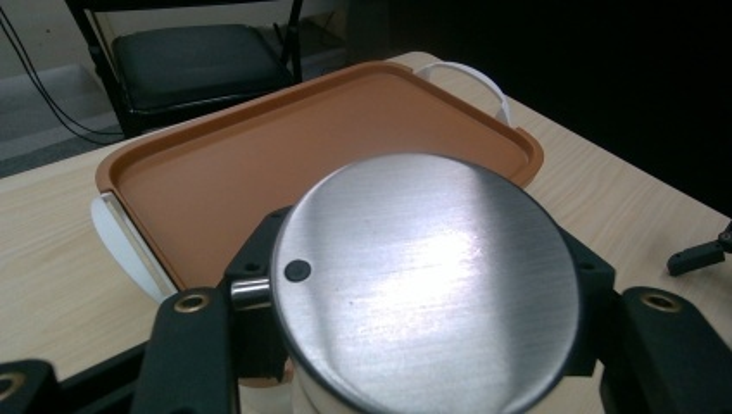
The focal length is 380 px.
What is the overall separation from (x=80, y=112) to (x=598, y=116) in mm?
1711

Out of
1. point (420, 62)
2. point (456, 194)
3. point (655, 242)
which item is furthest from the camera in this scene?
point (420, 62)

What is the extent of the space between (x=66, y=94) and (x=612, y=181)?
1.863m

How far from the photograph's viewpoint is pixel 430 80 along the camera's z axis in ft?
1.751

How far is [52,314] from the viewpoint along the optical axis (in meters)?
0.251

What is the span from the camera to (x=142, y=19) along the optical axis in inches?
41.99

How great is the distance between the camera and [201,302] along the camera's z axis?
7.3 cm

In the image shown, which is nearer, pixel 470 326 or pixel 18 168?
pixel 470 326

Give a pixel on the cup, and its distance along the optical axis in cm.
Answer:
(427, 278), 7.1 cm

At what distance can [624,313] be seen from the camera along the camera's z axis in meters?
0.069

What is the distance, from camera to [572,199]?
387 millimetres

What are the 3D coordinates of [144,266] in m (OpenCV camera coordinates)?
(-0.090, 0.024, 0.150)

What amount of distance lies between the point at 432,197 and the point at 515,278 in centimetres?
2.5

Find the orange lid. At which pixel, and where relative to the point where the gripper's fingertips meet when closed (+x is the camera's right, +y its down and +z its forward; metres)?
[261, 164], offset (-0.077, -0.035, 0.128)

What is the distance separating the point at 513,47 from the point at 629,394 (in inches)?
40.30

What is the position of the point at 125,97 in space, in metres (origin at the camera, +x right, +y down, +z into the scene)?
(-0.560, -0.256, 0.864)

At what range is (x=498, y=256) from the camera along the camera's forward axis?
0.074m

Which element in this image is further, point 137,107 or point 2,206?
point 137,107

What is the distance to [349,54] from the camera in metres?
1.643
